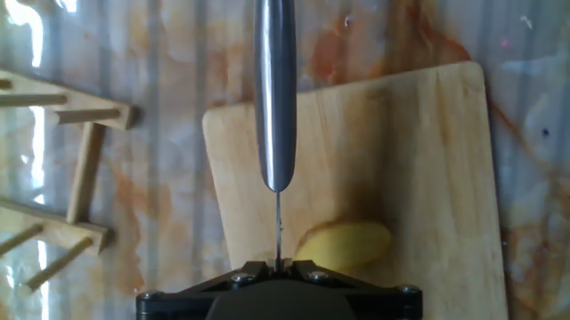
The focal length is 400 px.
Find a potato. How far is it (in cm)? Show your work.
Location: (344, 245)
Edge pixels: (298, 246), (389, 246)
Apparent span = 389 − 298 = 91 px
Real span ≈ 7.7 cm
Distance from the camera = focal length × real span ÷ apparent span = 400 × 7.7 ÷ 91 = 33.8 cm
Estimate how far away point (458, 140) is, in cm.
33.9
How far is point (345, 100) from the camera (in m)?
0.334
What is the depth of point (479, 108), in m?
0.337
